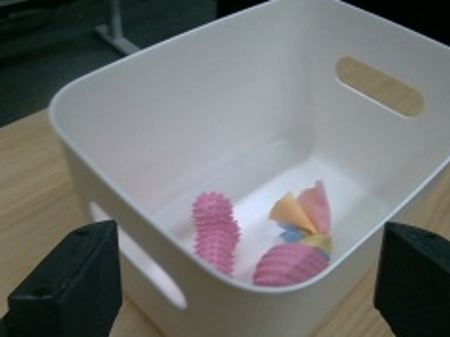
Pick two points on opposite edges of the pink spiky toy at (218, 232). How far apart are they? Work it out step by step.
True size ≈ 3.2 cm
Edges: (197, 234), (238, 232)
Size in pixels = √((238 − 197)² + (234 − 232)²) = 41 px
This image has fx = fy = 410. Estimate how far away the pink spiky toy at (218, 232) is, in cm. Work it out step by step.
Depth = focal length × true size / size in pixels = 410 × 3.2 / 41 = 32.0 cm
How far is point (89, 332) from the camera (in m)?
0.079
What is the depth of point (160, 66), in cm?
27.4
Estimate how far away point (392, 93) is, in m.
0.513
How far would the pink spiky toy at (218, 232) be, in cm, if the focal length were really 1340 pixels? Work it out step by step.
Depth = focal length × true size / size in pixels = 1340 × 3.2 / 41 = 104.6 cm
